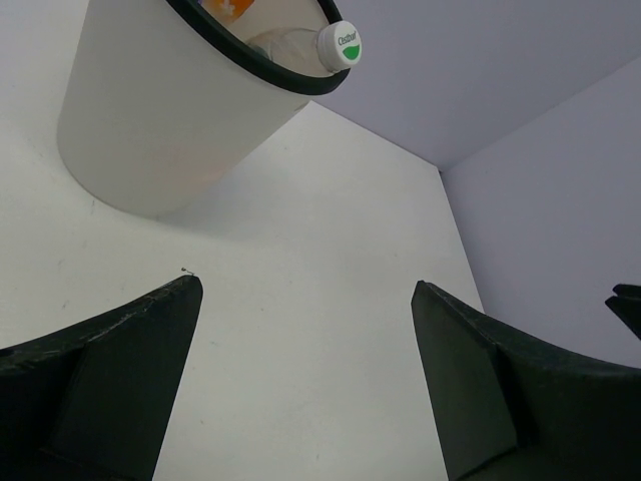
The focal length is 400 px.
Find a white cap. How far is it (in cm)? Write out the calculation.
Position in the image: (339, 45)
Edge pixels: (331, 24), (346, 68)
Apparent size = √((346 − 331)² + (68 − 24)²) = 46 px
Real size ≈ 3.2 cm
Depth = focal length × real size ÷ apparent size = 400 × 3.2 ÷ 46 = 27.8 cm
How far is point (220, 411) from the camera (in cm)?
39.2
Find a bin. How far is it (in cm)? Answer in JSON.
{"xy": [172, 100], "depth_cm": 27.5}
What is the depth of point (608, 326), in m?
0.747
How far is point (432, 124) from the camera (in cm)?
88.2
